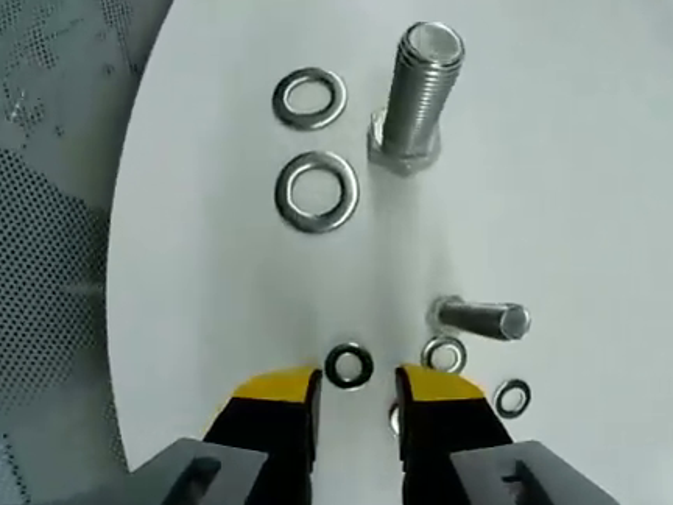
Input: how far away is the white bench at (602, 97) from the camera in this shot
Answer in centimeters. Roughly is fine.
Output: Roughly 15 centimetres.
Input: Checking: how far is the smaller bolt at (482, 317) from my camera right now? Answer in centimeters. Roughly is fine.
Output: 8 centimetres from the camera.
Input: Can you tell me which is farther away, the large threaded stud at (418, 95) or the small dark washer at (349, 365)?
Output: It would be the small dark washer.
